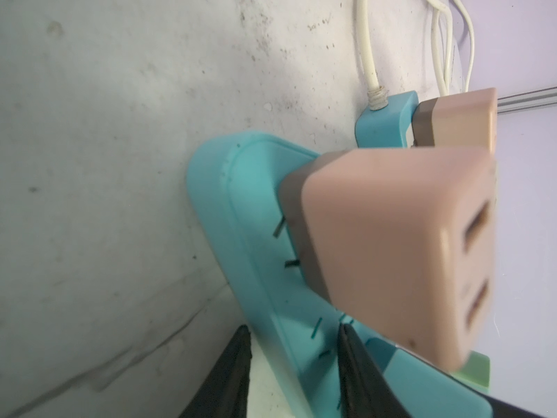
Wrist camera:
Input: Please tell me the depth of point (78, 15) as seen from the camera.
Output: 6.3 centimeters
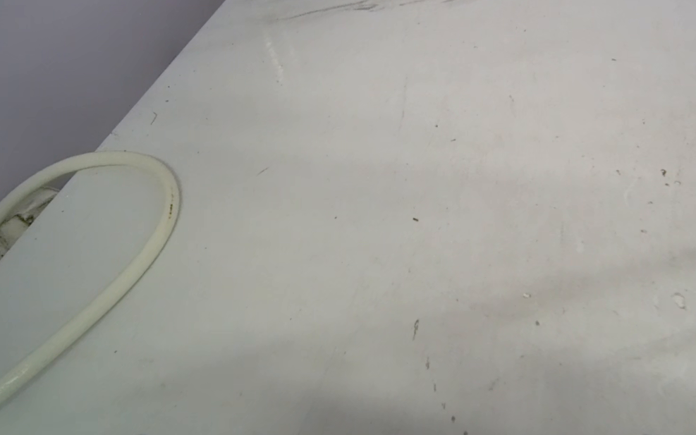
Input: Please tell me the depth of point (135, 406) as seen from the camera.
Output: 18.7 centimeters
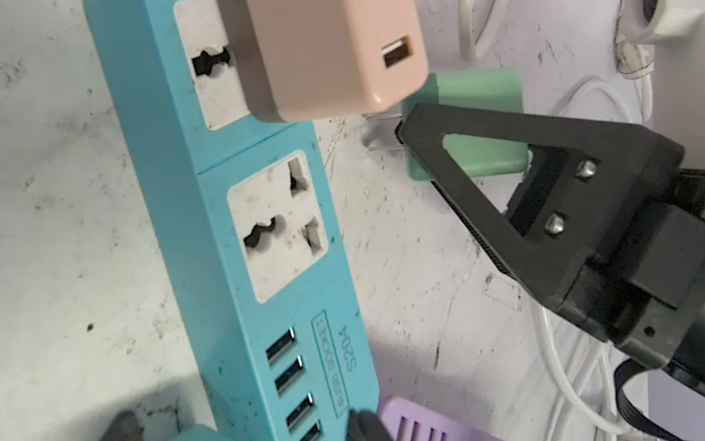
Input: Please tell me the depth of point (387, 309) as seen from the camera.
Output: 26.3 centimeters
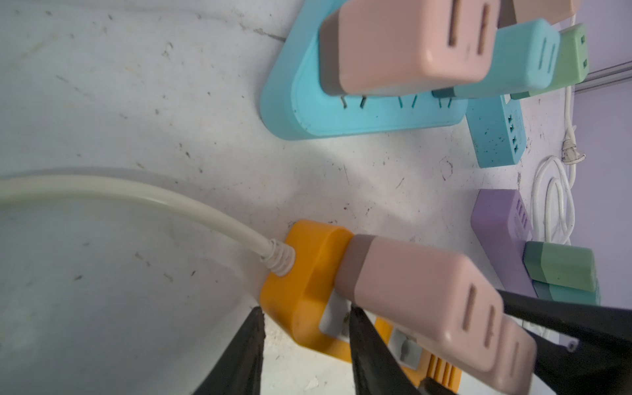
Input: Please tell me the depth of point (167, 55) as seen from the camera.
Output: 8.9 centimeters
